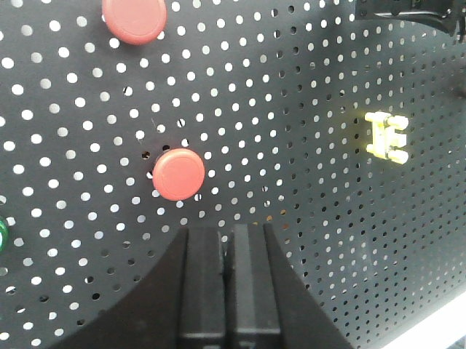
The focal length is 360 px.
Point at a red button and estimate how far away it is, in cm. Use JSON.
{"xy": [136, 22], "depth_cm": 21.5}
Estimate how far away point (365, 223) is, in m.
0.392
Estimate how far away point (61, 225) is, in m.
0.247
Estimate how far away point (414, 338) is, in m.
0.483
